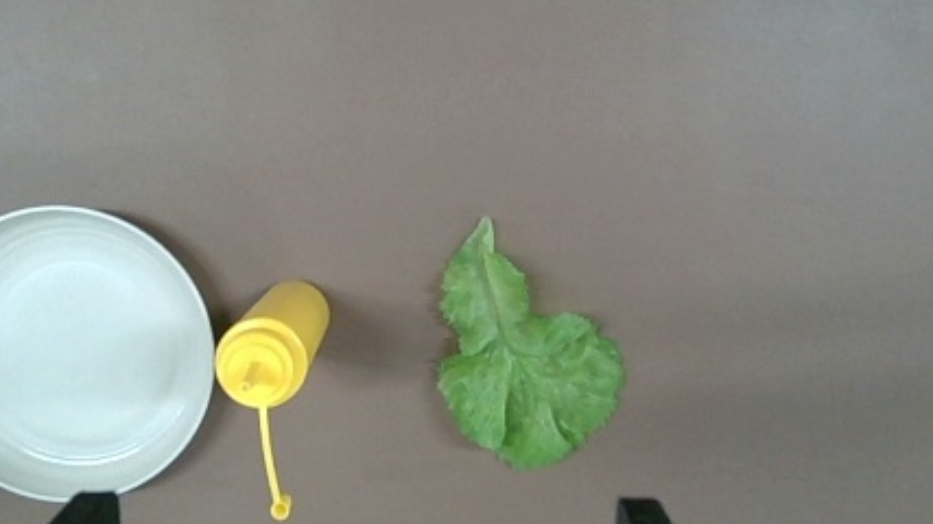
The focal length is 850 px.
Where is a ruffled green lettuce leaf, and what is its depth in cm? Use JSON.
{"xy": [525, 370], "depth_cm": 56.8}
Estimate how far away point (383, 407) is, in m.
0.585
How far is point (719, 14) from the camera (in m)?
0.564
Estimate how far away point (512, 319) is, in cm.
56.3
